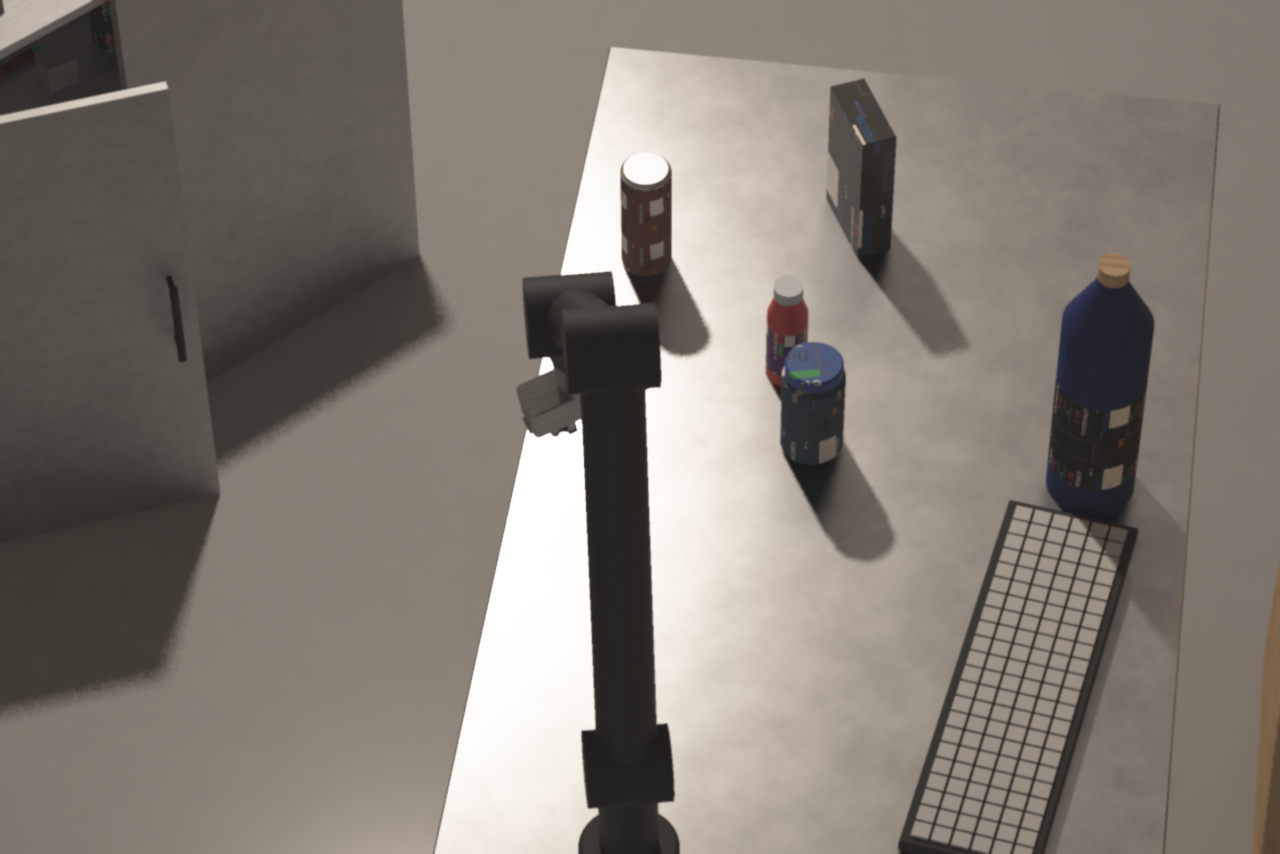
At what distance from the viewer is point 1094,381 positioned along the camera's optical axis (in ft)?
12.830

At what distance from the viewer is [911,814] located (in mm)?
3798

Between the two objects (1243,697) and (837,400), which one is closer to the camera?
(837,400)

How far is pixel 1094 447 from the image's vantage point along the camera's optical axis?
3.979 meters

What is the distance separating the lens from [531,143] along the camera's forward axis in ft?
18.869

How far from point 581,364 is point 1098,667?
791 millimetres

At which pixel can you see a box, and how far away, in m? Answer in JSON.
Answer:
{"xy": [861, 167], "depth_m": 4.192}

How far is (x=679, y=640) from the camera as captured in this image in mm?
3954

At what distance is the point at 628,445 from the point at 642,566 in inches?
5.24

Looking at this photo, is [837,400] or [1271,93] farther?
[1271,93]

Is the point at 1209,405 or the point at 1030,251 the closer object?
the point at 1030,251

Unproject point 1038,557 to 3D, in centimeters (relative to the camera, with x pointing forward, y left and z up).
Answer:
(400.2, -38.7, -12.7)

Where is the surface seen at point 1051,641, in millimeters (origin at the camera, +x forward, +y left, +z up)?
(3929, -393, -205)

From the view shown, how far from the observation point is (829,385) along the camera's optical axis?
4.016 meters

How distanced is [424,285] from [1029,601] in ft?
5.833

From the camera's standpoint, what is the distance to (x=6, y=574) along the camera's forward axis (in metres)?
5.237

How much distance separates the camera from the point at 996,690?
3.893 m

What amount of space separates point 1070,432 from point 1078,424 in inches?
0.73

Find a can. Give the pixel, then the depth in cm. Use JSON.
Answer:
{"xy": [646, 214], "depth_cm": 420.4}
